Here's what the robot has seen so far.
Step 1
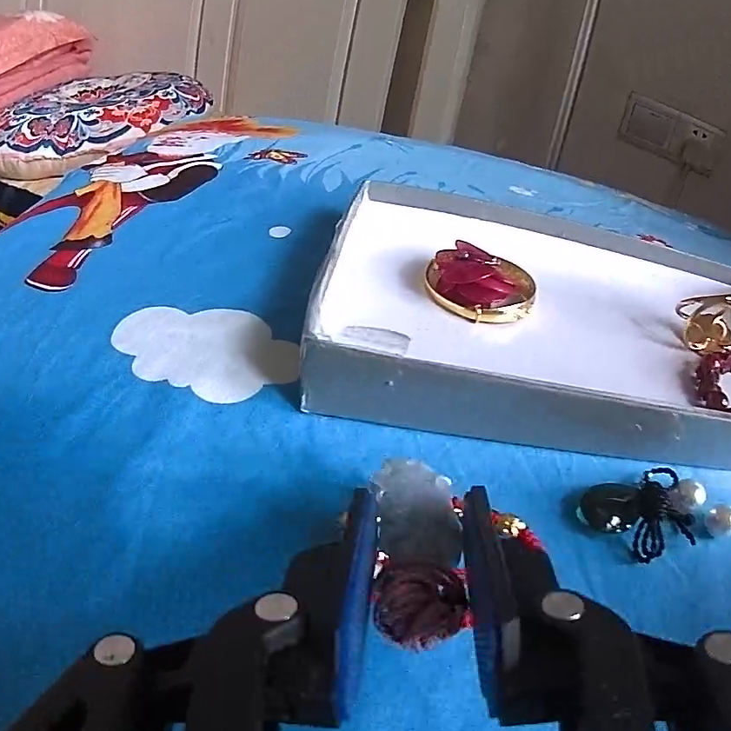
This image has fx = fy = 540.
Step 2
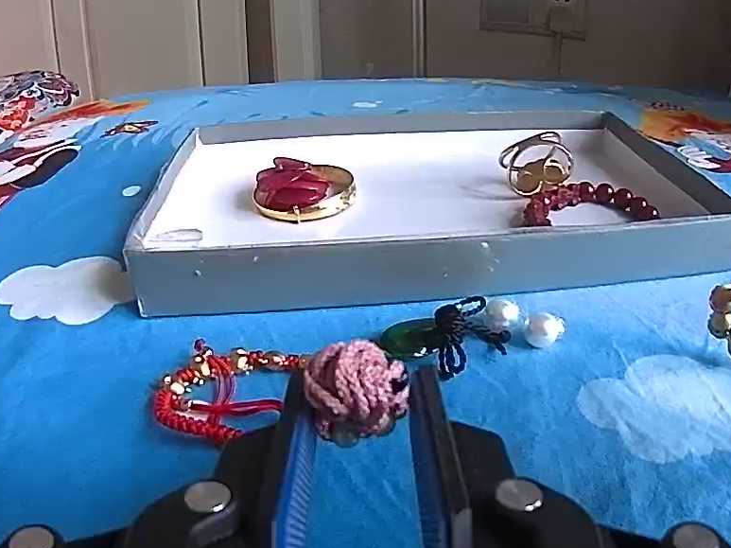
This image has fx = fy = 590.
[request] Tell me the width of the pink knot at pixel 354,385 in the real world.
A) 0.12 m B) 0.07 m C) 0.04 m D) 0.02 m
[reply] D) 0.02 m
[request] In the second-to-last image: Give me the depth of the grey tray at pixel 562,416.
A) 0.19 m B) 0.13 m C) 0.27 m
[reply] A) 0.19 m
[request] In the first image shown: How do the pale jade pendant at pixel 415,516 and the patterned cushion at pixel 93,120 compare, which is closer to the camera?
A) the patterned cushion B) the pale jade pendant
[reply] B) the pale jade pendant
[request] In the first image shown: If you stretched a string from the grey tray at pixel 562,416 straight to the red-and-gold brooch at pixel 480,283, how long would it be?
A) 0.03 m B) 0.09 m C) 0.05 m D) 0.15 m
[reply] B) 0.09 m
